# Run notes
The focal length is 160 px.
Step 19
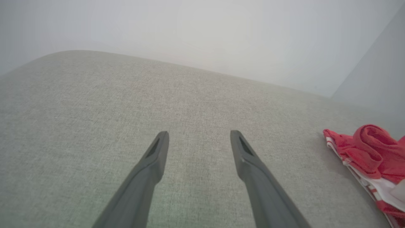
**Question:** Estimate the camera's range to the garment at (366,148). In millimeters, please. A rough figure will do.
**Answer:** 175

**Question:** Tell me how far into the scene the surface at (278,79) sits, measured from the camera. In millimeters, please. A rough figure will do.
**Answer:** 626

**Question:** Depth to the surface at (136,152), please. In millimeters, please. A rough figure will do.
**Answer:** 167

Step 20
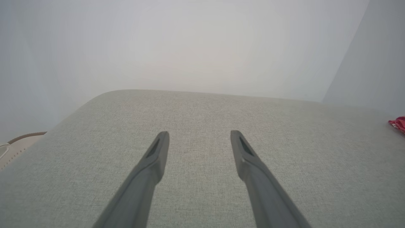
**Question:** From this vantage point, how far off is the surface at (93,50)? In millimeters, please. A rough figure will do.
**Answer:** 633

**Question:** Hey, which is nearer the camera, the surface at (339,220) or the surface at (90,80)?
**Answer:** surface at (339,220)

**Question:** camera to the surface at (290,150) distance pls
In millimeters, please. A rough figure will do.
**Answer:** 293

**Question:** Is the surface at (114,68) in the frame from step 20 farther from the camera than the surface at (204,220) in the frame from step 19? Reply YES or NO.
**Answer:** YES.

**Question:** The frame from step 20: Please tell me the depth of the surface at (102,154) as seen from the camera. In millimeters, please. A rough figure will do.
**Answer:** 261

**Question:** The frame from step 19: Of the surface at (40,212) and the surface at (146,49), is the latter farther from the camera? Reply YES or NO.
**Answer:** YES.

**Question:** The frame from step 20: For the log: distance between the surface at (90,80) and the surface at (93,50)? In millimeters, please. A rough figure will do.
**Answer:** 143

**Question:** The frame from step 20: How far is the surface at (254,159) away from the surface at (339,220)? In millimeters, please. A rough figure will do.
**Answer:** 234

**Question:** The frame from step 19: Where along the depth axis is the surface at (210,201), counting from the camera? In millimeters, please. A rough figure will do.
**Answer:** 146

